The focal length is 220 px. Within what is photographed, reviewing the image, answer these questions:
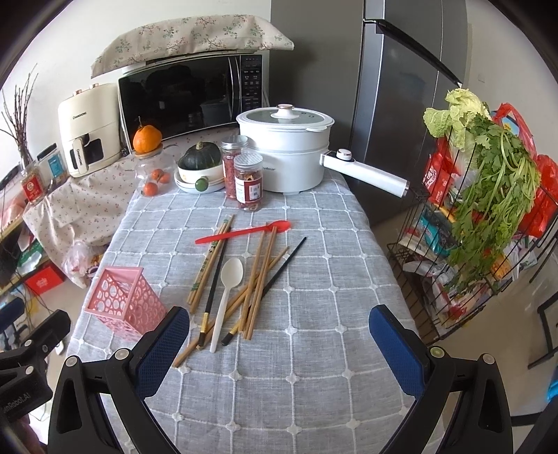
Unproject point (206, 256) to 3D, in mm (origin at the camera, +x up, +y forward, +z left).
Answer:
(-19, 372, 134)

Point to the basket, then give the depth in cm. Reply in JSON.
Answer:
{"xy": [127, 300], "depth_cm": 19.5}

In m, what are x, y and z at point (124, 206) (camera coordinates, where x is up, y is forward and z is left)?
(0.138, 0.594, 0.544)

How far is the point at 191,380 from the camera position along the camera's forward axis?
22.1 centimetres

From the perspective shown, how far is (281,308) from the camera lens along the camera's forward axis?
0.307 meters

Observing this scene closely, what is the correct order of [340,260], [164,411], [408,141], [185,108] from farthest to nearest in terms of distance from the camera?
[408,141] → [185,108] → [340,260] → [164,411]

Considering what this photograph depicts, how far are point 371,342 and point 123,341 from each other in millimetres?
371

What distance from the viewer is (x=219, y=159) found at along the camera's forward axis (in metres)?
0.505

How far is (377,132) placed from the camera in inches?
20.39

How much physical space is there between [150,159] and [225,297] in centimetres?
41.9

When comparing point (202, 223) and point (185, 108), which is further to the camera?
point (185, 108)

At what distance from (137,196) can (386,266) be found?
25.91 inches

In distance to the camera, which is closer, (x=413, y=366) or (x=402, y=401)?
(x=413, y=366)

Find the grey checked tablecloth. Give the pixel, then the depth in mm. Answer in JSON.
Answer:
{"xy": [314, 384], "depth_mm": 225}

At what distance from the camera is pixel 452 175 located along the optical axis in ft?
0.954

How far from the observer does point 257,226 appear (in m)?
0.428

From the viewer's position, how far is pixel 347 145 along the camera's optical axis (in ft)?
1.956

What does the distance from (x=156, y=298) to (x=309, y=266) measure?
0.250 metres

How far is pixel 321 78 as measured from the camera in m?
0.545
